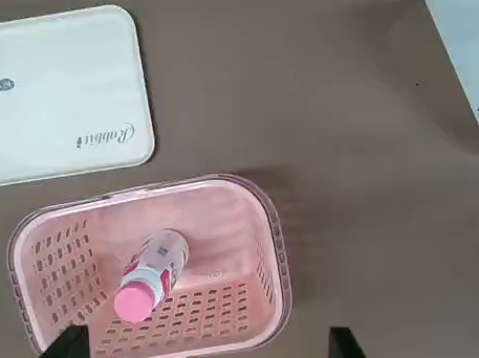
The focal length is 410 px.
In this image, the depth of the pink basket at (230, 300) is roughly 552 mm.
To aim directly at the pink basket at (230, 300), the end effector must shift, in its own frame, down.
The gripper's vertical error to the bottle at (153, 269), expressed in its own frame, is 61 mm down.
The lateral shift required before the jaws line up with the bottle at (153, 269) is 85 mm left.
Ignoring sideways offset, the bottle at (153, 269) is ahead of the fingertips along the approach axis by 286 mm.
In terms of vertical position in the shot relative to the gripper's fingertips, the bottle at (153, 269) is further up.
